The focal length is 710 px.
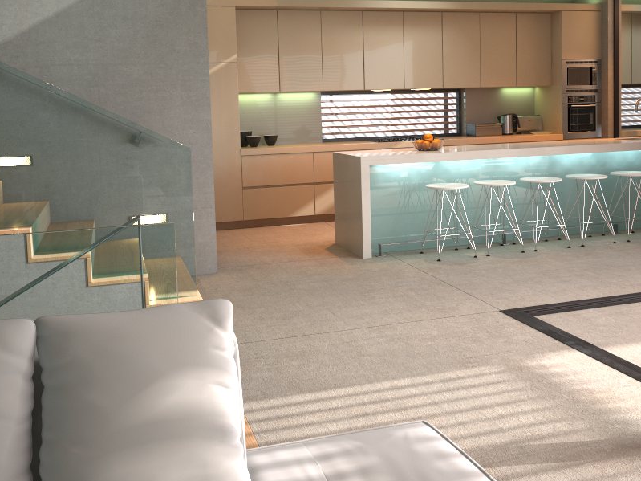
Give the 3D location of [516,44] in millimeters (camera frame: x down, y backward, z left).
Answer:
(-2513, -8900, -2525)

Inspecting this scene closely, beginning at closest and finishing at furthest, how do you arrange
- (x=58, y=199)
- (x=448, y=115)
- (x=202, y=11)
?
(x=58, y=199), (x=202, y=11), (x=448, y=115)

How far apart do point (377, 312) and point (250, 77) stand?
420cm

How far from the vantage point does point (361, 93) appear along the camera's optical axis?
893 cm

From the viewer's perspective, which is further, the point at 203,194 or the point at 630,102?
the point at 630,102

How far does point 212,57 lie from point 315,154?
160 cm

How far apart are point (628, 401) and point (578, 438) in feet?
1.55

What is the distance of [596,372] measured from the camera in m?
3.58

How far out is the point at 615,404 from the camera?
322cm

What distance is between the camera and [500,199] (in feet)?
22.3

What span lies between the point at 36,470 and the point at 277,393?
1765 mm

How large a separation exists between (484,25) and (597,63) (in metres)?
1.63

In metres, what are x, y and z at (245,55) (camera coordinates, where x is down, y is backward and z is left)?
(-2.10, -7.92, 0.86)

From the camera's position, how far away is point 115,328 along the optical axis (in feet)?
5.63

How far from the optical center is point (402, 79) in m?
8.52

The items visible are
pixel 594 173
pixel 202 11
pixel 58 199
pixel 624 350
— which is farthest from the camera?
pixel 594 173

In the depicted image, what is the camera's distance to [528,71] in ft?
29.5

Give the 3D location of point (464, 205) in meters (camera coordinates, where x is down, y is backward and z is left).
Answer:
(-0.33, -6.69, -1.36)

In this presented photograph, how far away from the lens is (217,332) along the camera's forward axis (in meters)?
1.78

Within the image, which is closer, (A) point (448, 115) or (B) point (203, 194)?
(B) point (203, 194)

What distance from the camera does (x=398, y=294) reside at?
5.11m

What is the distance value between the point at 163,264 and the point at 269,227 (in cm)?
572

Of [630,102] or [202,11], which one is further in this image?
[630,102]
